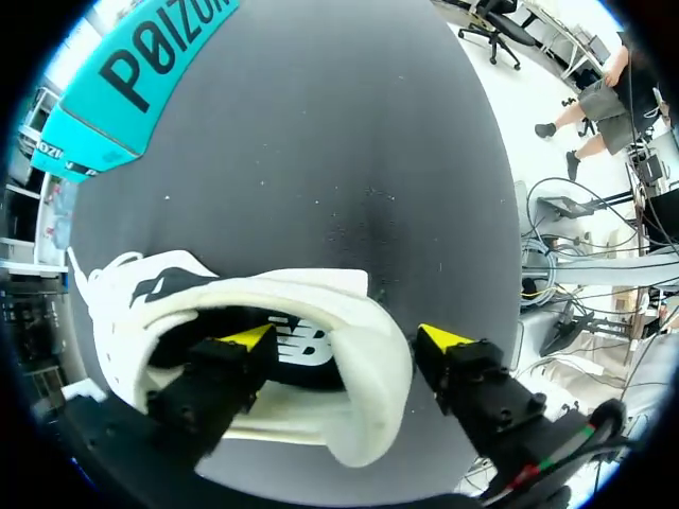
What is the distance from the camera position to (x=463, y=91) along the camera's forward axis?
0.605 feet

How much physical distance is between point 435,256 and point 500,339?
0.11 meters

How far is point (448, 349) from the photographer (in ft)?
0.25

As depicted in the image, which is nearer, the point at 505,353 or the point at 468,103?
the point at 505,353

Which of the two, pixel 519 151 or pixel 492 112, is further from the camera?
pixel 519 151

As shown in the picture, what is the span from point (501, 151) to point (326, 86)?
195 mm

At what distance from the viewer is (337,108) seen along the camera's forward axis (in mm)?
176

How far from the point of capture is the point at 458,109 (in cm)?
18.1

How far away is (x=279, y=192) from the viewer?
0.17m

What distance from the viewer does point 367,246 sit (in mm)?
168

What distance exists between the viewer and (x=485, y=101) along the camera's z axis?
0.18 metres

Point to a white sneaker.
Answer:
(318, 292)

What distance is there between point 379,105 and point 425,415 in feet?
0.97

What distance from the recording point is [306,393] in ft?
0.33

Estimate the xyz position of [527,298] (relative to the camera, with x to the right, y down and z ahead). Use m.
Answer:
(0.781, 0.208, 0.695)

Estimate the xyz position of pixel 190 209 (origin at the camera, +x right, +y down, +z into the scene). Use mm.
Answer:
(-140, -37, 166)

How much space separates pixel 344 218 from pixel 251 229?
2.89 inches

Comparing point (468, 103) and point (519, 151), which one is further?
point (519, 151)
